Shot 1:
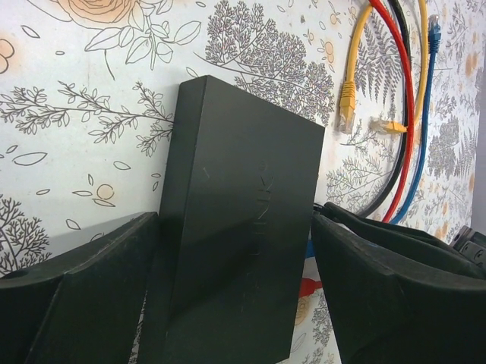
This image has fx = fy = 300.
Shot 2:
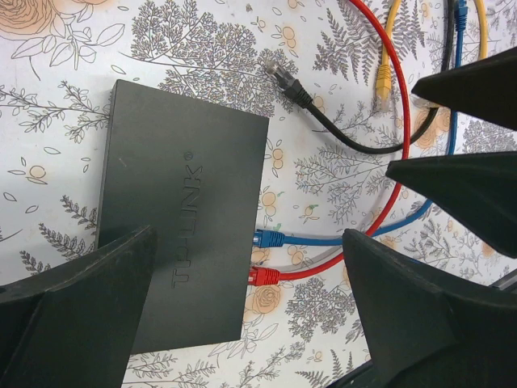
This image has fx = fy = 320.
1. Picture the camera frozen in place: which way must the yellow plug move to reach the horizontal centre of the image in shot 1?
left
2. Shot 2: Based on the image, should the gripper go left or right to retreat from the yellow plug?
left
